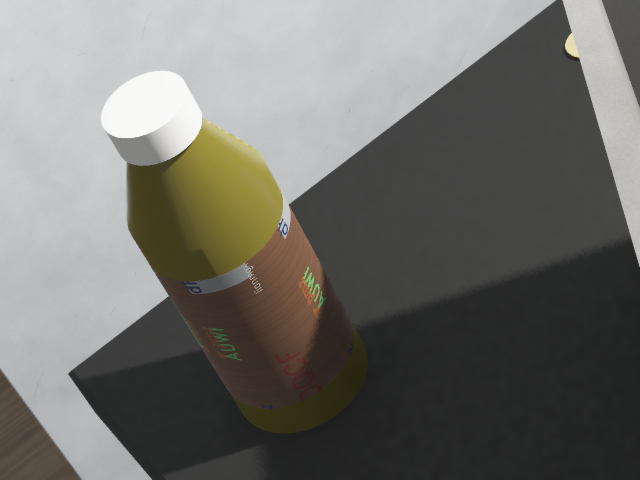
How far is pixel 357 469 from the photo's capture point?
2.406 ft

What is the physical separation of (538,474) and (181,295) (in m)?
0.134

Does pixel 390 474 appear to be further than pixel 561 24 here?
No

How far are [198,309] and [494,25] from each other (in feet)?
2.027

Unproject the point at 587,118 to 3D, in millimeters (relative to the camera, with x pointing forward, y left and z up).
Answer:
(810, -103, 47)

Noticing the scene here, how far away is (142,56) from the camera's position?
3.807 ft

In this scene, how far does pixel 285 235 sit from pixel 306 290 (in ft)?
0.081

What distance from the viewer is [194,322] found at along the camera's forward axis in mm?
721

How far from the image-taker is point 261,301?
708mm

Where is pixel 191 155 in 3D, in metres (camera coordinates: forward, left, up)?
(0.678, 0.041, 0.027)

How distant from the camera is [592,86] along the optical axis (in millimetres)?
568

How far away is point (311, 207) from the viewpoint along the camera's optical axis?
832mm

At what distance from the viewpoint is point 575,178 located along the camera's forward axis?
79.1 cm

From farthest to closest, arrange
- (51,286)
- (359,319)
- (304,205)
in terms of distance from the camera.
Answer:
(51,286) → (304,205) → (359,319)

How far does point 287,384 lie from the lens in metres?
0.736

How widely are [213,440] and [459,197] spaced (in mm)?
135

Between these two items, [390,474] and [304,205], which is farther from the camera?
[304,205]
